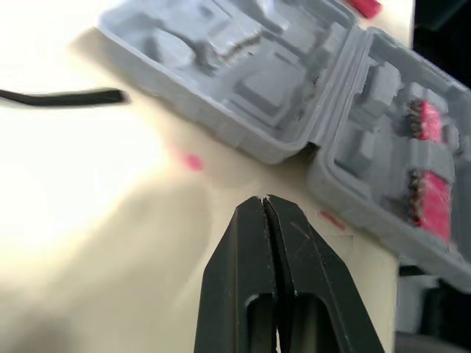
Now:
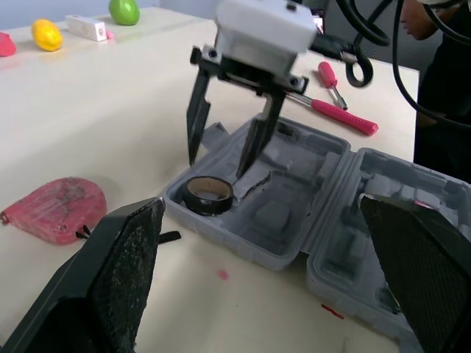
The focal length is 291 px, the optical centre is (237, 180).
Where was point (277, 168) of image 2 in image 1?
[268, 27]
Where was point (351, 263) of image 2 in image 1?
[358, 164]
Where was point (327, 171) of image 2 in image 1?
[334, 45]
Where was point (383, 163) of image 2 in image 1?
[390, 51]
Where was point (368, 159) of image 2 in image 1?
[376, 42]
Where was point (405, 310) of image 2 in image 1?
on the gripper
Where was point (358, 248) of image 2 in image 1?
[366, 147]
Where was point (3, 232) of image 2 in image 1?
out of view
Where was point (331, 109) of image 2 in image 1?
out of view
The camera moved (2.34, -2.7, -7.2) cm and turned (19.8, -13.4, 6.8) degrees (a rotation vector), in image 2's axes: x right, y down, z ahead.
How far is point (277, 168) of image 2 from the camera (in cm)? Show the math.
Match in image 1: (268, 27)
Lens distortion: small
Without the rotation = (268, 27) rotated by (-19.8, 13.4, -6.8) degrees = (321, 130)
Disparity in x = 321 - 277 = 44 px
Pixels from centre = 321 - 237 = 84 px
Depth = (focal length * move right - pixels from centre * move ahead) / disparity = (291 * 2.34 - 84 * (-7.2)) / 44 = (680.94 - (-604.8)) / 44 = 1285.74 / 44 = 29.2 cm
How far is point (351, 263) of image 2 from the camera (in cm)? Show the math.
Match in image 1: (358, 164)
Lens distortion: small
Without the rotation = (358, 164) rotated by (-19.8, 13.4, -6.8) degrees = (458, 251)
Disparity in x = 458 - 351 = 107 px
Pixels from centre = 458 - 237 = 221 px
Depth = (focal length * move right - pixels from centre * move ahead) / disparity = (291 * 2.34 - 221 * (-7.2)) / 107 = (680.94 - (-1591.2)) / 107 = 2272.14 / 107 = 21.2 cm
